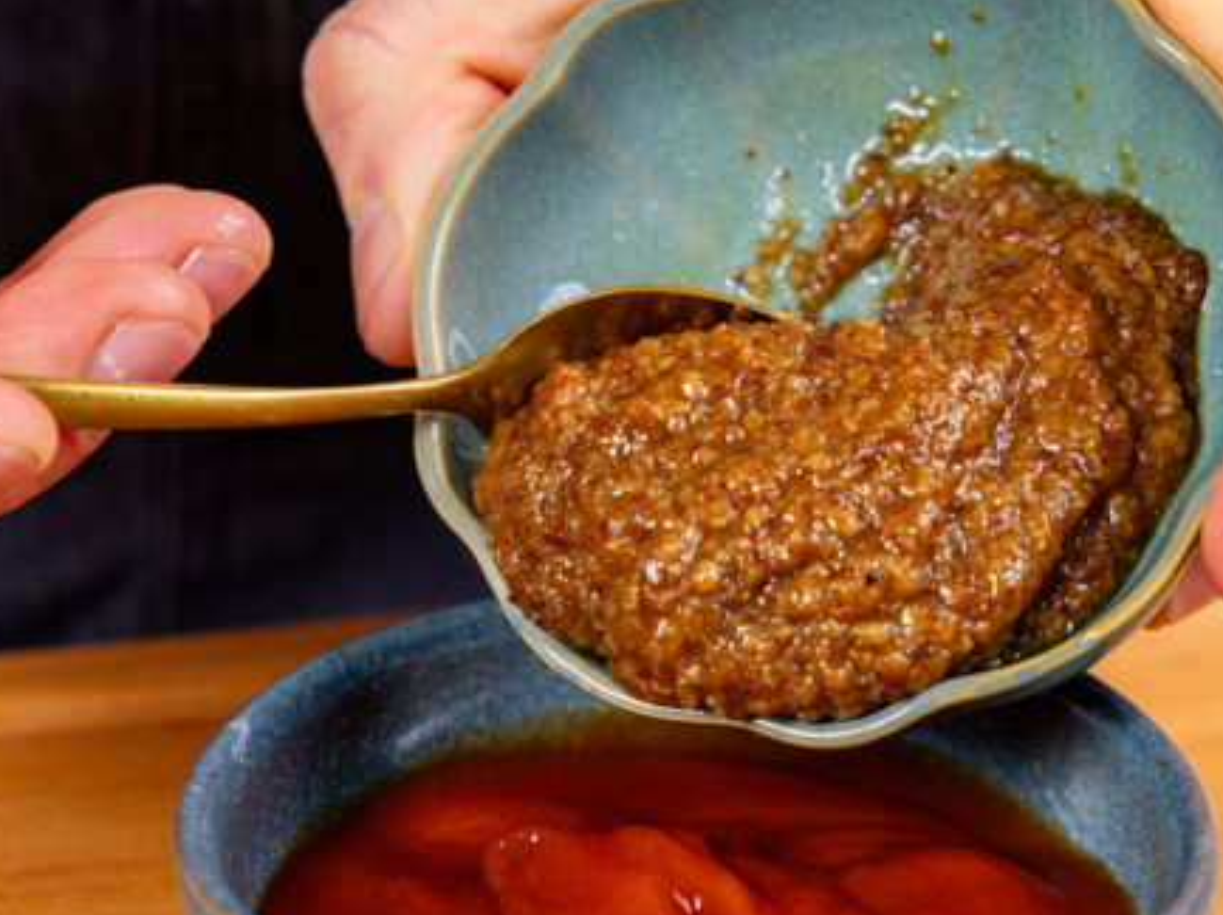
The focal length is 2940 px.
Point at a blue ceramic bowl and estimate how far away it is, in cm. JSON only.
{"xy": [789, 131], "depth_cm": 37.3}
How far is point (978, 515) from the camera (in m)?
0.320
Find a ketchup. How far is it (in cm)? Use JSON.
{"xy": [701, 896], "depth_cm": 30.4}
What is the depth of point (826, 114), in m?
0.371
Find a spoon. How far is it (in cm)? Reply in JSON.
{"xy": [179, 399], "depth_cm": 31.4}
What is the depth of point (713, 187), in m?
0.376
